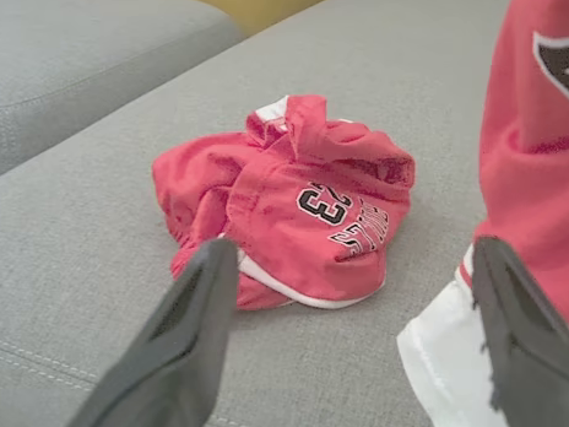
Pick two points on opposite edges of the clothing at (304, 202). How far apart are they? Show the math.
Actual span ≈ 17.5 cm
Edge pixels: (158, 202), (410, 202)
Span in pixels = 410 - 158 = 252 px
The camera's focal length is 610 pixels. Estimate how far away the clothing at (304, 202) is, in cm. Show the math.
Depth = focal length × actual span / span in pixels = 610 × 17.5 / 252 = 42.4 cm
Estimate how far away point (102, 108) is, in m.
0.790
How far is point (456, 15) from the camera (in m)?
1.040
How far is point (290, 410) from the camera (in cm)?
34.5
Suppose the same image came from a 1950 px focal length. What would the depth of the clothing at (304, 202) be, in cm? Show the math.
Depth = focal length × actual span / span in pixels = 1950 × 17.5 / 252 = 135.4 cm
